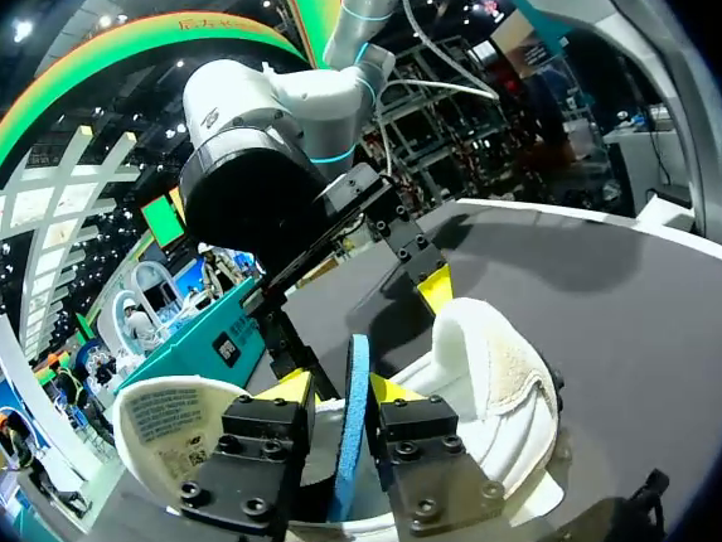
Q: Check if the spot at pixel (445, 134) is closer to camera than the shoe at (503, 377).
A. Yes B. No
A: B
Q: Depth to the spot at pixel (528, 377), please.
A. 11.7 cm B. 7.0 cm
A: B
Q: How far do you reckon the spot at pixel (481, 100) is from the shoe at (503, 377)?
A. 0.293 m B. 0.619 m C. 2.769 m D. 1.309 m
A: C
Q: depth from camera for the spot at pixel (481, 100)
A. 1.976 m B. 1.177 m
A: A
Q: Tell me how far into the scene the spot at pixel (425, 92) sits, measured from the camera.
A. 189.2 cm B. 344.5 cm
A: A
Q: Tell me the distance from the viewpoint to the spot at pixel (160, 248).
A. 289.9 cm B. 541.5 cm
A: B
